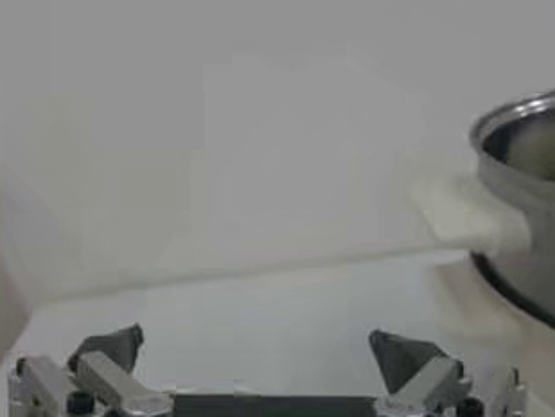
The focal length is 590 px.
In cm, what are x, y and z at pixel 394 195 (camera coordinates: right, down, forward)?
(13.1, -1.6, 68.2)

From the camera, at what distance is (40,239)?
0.69 meters

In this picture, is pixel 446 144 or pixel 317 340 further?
pixel 446 144

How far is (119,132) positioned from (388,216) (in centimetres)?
32.1

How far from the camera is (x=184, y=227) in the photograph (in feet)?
2.27

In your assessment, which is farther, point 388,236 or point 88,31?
point 388,236

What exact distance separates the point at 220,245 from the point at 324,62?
24.1 cm

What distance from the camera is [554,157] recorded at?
1.412ft

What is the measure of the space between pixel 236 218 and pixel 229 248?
40 mm

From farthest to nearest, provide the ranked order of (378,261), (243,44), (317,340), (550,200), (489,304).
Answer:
(378,261) → (243,44) → (317,340) → (489,304) → (550,200)

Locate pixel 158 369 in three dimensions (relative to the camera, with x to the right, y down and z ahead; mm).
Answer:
(-113, 152, 556)

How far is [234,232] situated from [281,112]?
0.498 ft

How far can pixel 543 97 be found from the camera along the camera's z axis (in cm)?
42.8

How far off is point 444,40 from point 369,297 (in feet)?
0.91

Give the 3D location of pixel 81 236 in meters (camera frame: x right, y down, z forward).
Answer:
(-0.235, 0.033, 0.693)

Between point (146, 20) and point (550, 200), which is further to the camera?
point (146, 20)

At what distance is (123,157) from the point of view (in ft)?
2.17

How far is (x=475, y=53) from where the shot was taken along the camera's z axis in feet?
2.05

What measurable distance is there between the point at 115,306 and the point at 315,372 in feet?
0.88

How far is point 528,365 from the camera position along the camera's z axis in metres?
0.34

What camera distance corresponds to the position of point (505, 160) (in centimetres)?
40.4

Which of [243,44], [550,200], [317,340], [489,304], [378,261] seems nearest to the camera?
[550,200]

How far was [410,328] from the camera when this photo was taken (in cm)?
56.9
